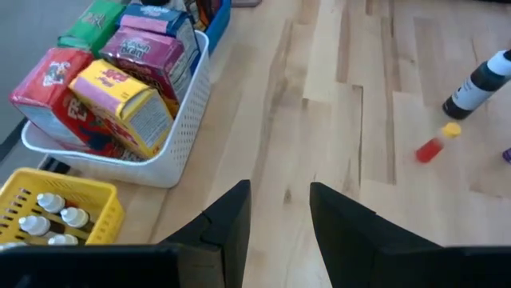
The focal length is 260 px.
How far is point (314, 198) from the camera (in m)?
0.100
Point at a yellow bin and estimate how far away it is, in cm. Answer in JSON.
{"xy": [93, 194], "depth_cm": 26.8}
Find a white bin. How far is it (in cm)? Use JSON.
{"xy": [156, 172], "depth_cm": 26.1}
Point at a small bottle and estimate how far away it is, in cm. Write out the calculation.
Pixel: (429, 149)
Endpoints: (417, 160), (458, 125)
Size in the image = √((458 − 417)² + (160 − 125)²) = 54 px
Actual size ≈ 6.5 cm
Distance from the camera = focal length × actual size / size in the image = 260 × 6.5 / 54 = 31.3 cm
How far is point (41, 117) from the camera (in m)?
0.233
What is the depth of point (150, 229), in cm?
28.9
